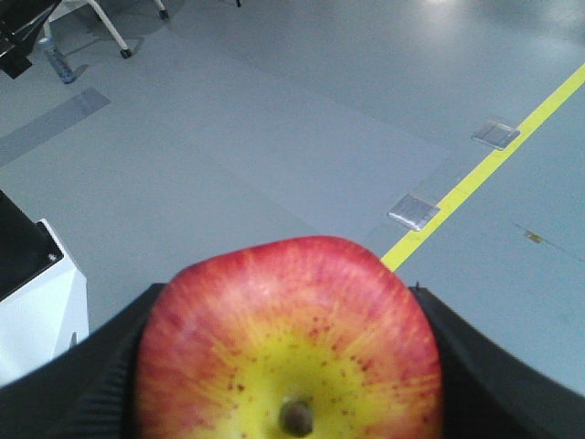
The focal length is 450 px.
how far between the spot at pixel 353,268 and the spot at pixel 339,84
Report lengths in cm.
~201.3 cm
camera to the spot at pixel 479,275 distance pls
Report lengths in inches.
~49.3 in
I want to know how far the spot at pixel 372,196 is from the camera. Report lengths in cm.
~153.2 cm
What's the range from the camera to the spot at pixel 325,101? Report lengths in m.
~1.964 m
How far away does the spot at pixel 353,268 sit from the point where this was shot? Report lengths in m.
~0.099 m
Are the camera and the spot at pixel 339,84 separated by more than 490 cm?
No
